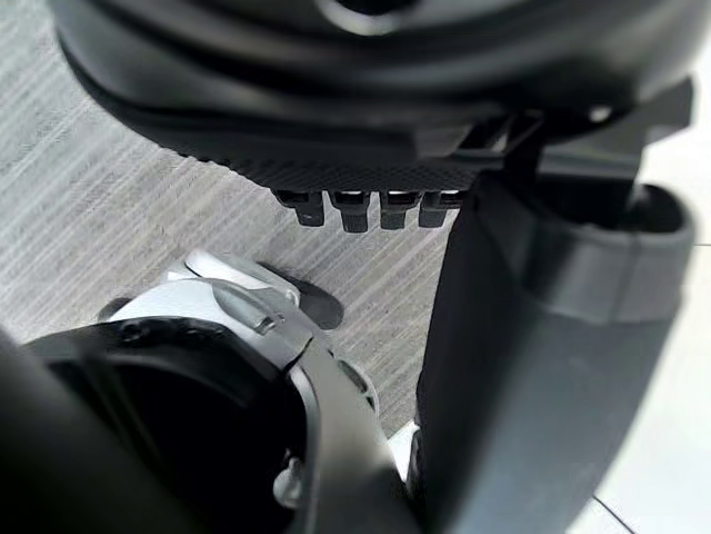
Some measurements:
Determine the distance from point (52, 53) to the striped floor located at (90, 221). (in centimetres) 25.8 cm
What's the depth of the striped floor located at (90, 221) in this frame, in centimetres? 53.4 cm
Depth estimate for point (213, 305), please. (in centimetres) 13.4 cm
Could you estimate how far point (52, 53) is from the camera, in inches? 19.2 in
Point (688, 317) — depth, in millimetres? 456 mm
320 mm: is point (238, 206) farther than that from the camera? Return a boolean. True
